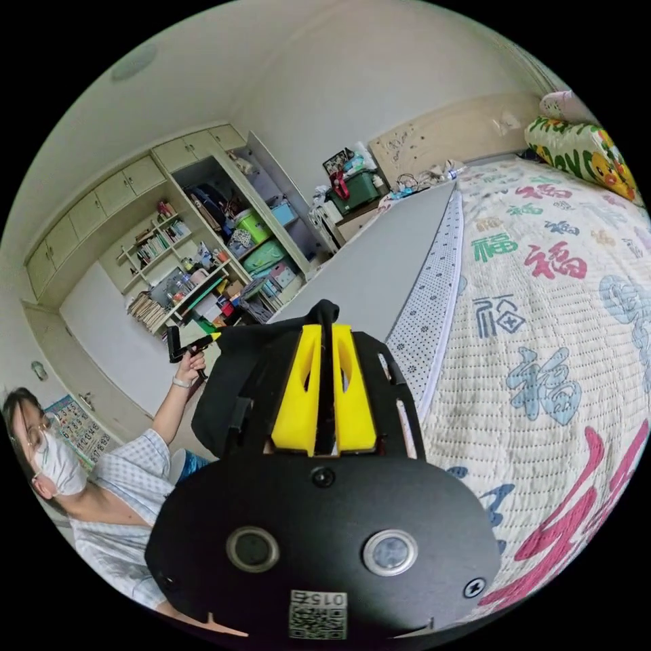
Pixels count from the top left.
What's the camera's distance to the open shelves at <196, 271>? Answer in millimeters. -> 1911 mm
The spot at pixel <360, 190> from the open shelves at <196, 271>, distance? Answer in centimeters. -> 206.1 cm
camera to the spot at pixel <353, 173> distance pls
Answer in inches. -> 61.6 in
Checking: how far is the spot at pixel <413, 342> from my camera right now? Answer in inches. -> 9.8 in
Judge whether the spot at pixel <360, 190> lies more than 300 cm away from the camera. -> Nope
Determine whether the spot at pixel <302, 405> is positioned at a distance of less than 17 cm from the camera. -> Yep
